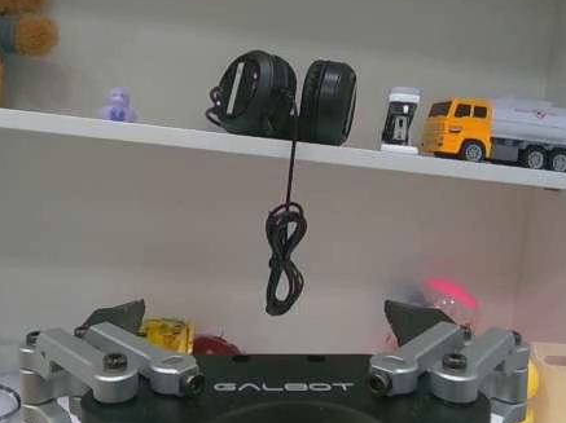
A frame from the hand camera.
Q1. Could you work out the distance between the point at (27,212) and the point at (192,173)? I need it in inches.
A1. Approximately 9.6 in.

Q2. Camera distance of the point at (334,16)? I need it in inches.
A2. Approximately 29.9 in.

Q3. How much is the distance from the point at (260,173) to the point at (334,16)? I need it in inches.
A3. Approximately 10.4 in.

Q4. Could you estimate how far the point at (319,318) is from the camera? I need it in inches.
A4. Approximately 31.7 in.

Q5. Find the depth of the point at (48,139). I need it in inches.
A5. Approximately 27.3 in.

